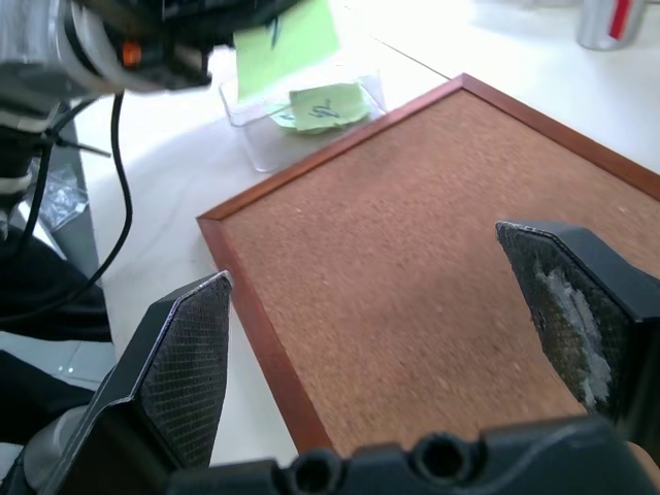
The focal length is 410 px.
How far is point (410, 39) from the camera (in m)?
0.482
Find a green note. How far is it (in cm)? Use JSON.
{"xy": [299, 40], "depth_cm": 17.6}
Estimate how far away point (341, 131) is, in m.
0.392
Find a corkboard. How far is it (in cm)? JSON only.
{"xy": [378, 301], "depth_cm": 26.8}
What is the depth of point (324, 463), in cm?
4.9
